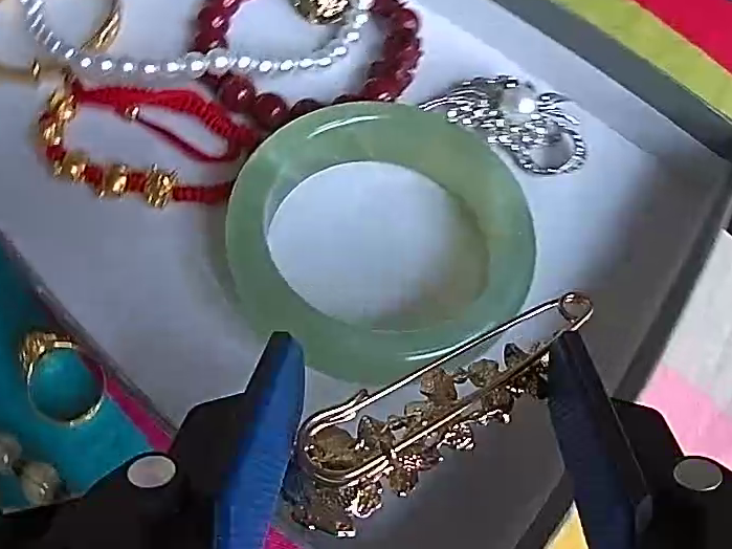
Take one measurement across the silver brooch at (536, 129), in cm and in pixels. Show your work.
Actual size ≈ 4.7 cm
Opposite edges: (460, 83), (585, 159)
Apparent size = √((585 - 460)² + (159 - 83)²) = 146 px
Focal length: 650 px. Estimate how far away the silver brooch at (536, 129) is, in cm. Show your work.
Depth = focal length × actual size / apparent size = 650 × 4.7 / 146 = 20.9 cm
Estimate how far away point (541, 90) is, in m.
0.22
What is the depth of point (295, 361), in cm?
11.3
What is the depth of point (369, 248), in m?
0.17
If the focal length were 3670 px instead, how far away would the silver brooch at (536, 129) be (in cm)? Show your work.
Depth = focal length × actual size / apparent size = 3670 × 4.7 / 146 = 118.1 cm
